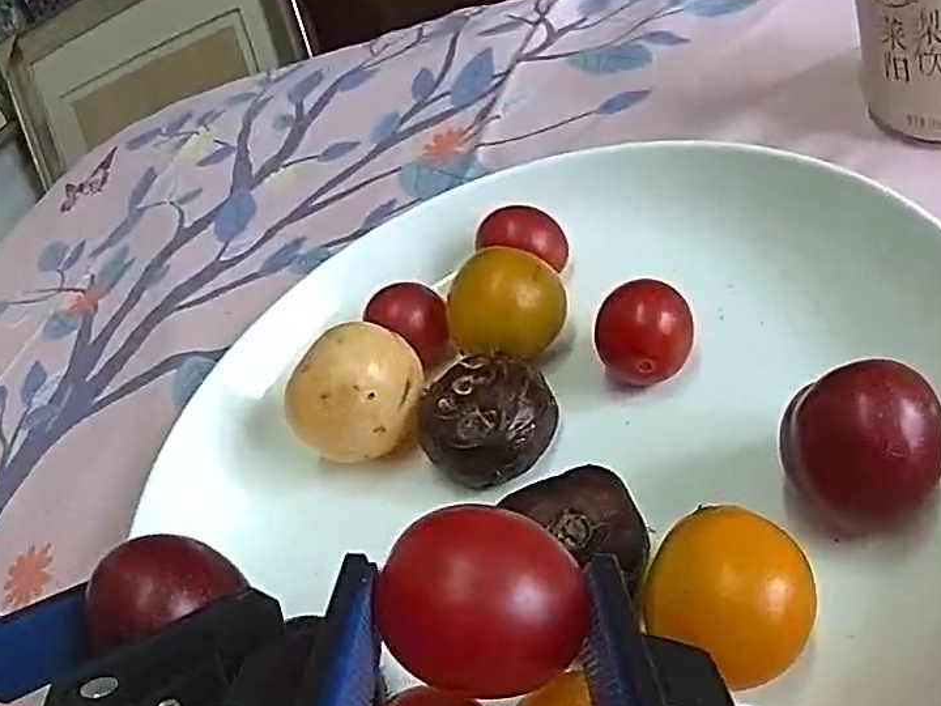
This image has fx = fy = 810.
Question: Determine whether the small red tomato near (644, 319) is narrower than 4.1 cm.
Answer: Yep

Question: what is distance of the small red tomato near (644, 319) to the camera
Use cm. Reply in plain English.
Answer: From the viewpoint of this photo, the small red tomato near (644, 319) is 22.2 cm away.

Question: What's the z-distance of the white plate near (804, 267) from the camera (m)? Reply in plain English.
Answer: Looking through the camera, the white plate near (804, 267) is about 0.237 m away.

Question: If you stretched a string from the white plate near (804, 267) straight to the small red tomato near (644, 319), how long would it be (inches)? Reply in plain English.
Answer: The actual distance between the white plate near (804, 267) and the small red tomato near (644, 319) is close to 2.4 in.

